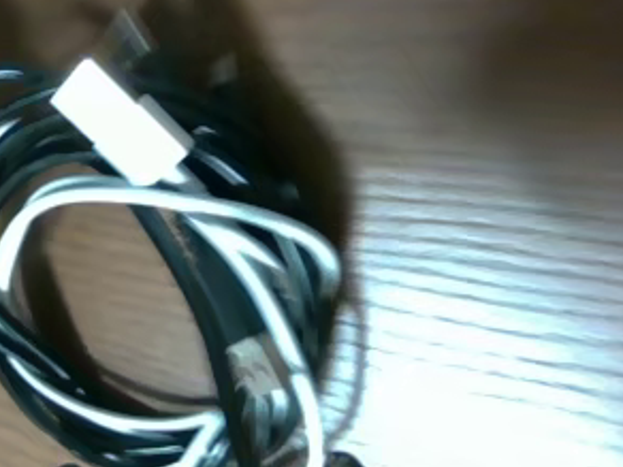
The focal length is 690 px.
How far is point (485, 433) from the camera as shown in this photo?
153mm

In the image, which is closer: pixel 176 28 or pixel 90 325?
pixel 176 28

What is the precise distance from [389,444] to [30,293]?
0.111 m

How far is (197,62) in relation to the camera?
0.512ft

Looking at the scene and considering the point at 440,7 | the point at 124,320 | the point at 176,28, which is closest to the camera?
the point at 440,7

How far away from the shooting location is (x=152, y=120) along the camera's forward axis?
0.424 feet

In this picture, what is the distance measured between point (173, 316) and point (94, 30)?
0.074 metres

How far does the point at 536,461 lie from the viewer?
0.151 m

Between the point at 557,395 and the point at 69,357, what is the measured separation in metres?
0.130

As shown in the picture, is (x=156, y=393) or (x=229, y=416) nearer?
(x=229, y=416)

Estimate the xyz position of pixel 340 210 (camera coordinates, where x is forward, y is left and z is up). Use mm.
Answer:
(152, -5, 5)

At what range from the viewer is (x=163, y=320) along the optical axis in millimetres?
179

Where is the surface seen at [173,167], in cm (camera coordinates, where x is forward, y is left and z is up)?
(13.2, 2.7, 1.3)

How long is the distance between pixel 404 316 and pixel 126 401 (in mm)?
87

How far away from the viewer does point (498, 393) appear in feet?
0.492

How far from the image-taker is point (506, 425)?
5.94 inches

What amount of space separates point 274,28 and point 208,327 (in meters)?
0.065

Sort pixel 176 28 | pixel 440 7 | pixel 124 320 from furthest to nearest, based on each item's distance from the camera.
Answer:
pixel 124 320 → pixel 176 28 → pixel 440 7

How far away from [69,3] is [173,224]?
6.5 centimetres

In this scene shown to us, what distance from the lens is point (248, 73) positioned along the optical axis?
152 millimetres

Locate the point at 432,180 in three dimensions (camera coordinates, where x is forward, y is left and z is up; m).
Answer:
(0.144, -0.023, 0.010)

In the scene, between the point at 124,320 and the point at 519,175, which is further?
the point at 124,320

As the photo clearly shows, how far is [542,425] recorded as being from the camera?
14.8cm
